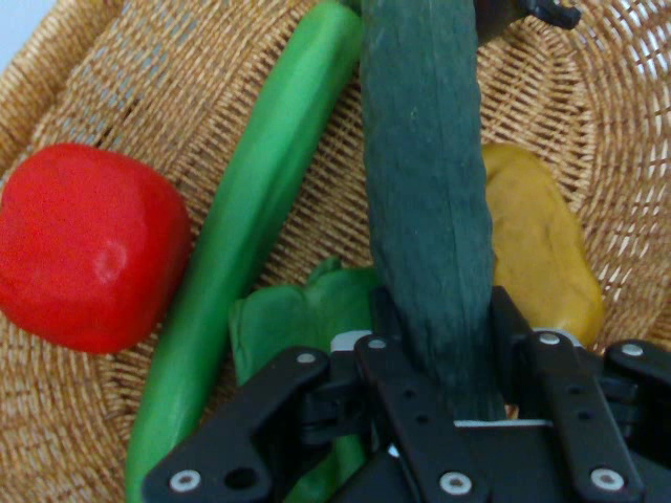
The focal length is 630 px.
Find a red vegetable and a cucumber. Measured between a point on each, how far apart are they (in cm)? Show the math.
Red vegetable: pixel (90, 245), depth ≈ 22.5 cm
Cucumber: pixel (425, 199), depth ≈ 17.5 cm
Difference across the image ≈ 11.2 cm
Depth difference = 22.5 - 17.5 = 5.0 cm
Total distance = √(difference across the image² + depth difference²) = √(11.2² + 5.0²) = 12.3 cm
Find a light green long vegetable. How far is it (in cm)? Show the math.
Position in the image: (256, 245)
Edge pixels: (198, 236), (261, 264)
Apparent size = √((261 - 198)² + (264 - 236)²) = 69 px
True size ≈ 2.9 cm
Depth = focal length · true size / apparent size = 630 · 2.9 / 69 = 26.5 cm
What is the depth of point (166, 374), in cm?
25.4
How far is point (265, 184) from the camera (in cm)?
26.8
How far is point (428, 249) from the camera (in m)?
0.174
